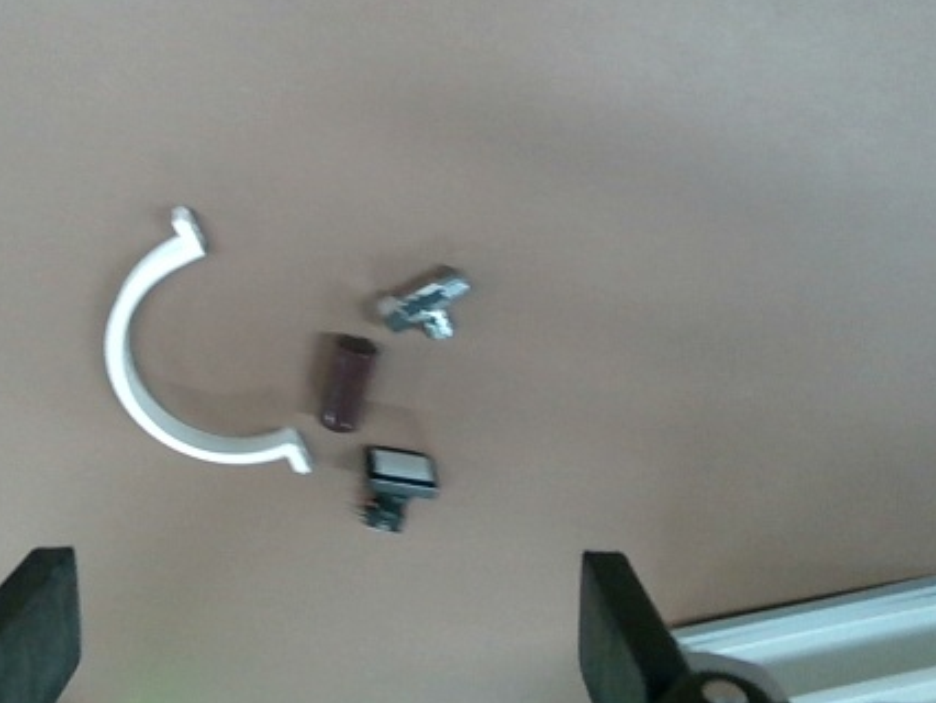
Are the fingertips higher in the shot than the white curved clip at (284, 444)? Nope.
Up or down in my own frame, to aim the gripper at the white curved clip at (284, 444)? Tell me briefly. The gripper should go down.
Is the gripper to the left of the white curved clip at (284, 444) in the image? nope
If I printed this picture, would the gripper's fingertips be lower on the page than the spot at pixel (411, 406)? Yep.
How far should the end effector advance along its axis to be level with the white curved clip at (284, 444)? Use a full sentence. Along the tool axis, the white curved clip at (284, 444) sits beyond the tool tip by 41.8 centimeters.
